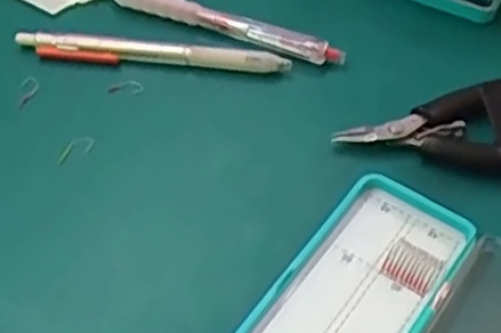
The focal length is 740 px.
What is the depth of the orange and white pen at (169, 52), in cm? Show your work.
Opposite edges: (14, 41), (291, 67)
True span parallel to the image plane: about 14.3 cm
Apparent span = sqrt((291 - 14)^2 + (67 - 41)^2) = 278 px
Distance from the camera = focal length * true span / apparent span = 740 * 14.3 / 278 = 38.1 cm
